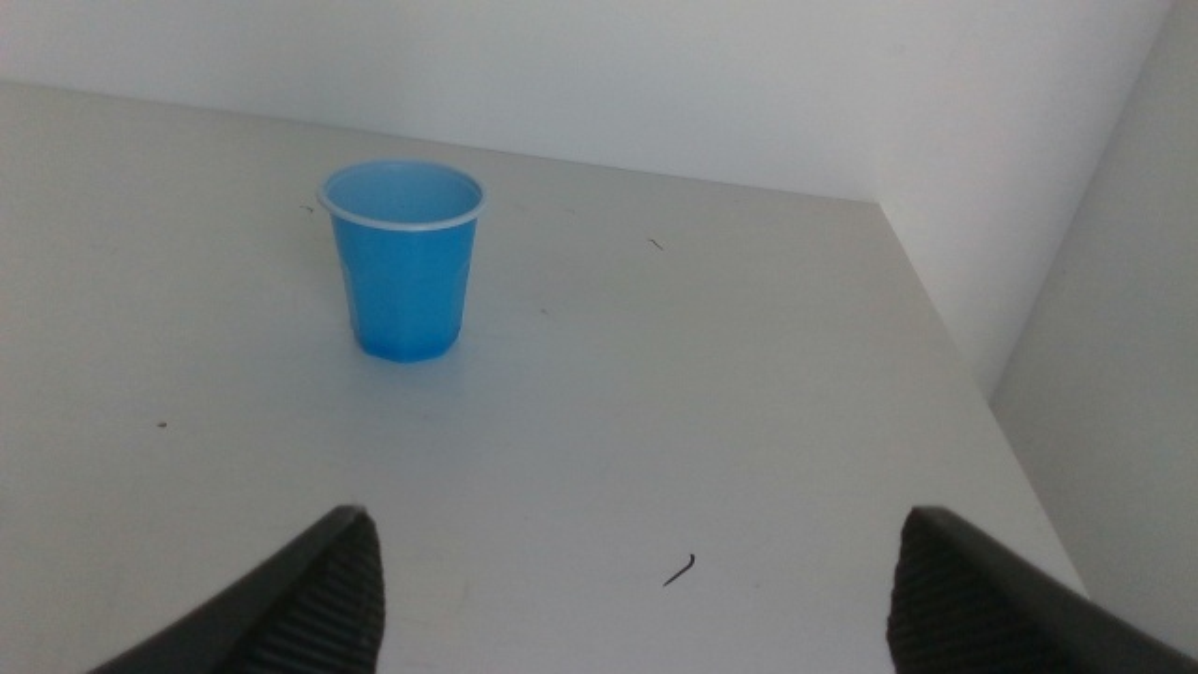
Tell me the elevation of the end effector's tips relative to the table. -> 15.0 centimetres
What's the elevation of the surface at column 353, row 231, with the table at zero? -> 7.0 centimetres
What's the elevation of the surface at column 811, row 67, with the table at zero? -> 9.4 centimetres
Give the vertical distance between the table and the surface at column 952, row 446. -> 0.0 centimetres
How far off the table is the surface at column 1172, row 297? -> 2.2 centimetres
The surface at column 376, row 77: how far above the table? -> 4.2 centimetres
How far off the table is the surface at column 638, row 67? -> 7.7 centimetres
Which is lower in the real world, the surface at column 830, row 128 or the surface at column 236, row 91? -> The surface at column 236, row 91
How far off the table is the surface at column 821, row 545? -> 0.0 centimetres
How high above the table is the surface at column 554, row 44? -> 8.4 centimetres
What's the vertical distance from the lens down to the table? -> 24.0 centimetres
